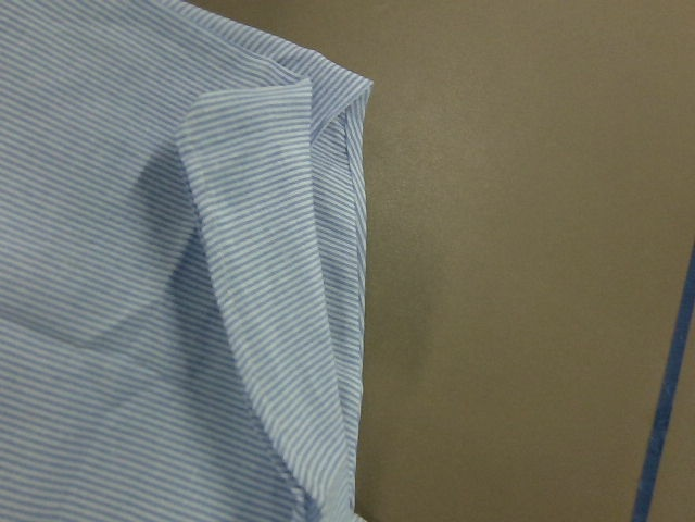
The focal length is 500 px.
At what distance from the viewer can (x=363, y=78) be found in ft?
0.736

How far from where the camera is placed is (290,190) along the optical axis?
202mm

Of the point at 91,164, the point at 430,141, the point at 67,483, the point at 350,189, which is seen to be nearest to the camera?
the point at 67,483

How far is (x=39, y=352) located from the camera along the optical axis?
0.174 m

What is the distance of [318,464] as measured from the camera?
0.177 meters

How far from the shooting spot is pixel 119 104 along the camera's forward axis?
19.4cm

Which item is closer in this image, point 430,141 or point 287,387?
point 287,387

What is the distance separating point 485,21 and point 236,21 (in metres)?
0.133

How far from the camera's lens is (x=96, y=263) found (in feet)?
0.605

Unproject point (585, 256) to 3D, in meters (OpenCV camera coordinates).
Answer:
(0.124, -0.002, 0.262)

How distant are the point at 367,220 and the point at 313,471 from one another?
10.7 centimetres

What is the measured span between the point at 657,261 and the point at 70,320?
0.948 ft

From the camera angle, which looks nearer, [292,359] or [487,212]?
[292,359]

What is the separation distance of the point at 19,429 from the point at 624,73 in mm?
345

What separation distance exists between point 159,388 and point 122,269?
46 millimetres

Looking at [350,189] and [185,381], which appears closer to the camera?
[185,381]

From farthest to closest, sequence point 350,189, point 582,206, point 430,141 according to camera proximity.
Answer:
1. point 582,206
2. point 430,141
3. point 350,189

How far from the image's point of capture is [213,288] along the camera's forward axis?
177 millimetres

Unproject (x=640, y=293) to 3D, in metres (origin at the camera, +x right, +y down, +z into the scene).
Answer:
(0.157, 0.018, 0.270)

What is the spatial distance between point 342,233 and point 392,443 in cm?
9.1

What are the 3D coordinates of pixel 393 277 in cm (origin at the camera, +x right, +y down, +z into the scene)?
(2.0, 0.8, 22.5)

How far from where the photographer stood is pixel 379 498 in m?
0.205

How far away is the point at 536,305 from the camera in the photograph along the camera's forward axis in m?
0.247
